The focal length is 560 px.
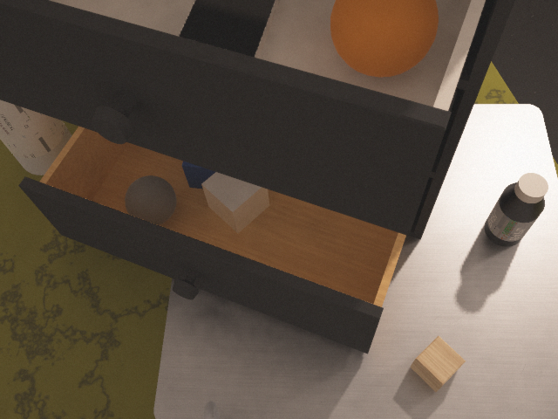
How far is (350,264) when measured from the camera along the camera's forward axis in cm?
64.7

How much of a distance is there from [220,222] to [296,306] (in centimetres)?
17.3

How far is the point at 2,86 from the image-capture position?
1.398 ft

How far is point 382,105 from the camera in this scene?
0.919 feet

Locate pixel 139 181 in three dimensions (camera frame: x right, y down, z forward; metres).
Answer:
(-0.160, -0.033, 0.648)

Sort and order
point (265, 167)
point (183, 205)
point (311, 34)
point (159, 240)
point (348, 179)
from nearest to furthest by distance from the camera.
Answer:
1. point (348, 179)
2. point (265, 167)
3. point (311, 34)
4. point (159, 240)
5. point (183, 205)

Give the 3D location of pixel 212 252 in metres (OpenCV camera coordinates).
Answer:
(-0.063, 0.041, 0.534)

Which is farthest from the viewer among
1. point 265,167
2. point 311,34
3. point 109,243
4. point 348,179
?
point 109,243

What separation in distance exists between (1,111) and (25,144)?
0.06 meters

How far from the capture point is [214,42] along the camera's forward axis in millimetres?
454

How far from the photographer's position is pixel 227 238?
0.67 meters

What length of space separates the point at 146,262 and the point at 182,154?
0.27 m

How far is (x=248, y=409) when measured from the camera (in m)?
0.59

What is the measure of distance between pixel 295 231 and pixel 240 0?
286 mm

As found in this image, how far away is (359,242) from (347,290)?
0.06 meters

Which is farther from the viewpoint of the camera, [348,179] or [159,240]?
[159,240]

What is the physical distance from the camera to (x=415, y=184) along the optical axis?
0.32 meters

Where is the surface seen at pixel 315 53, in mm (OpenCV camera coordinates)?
(29, -126, 454)

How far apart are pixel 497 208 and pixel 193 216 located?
0.35 metres

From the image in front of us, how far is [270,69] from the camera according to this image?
0.29 meters

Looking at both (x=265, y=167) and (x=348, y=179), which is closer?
(x=348, y=179)

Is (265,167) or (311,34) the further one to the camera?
(311,34)

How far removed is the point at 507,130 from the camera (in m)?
0.74
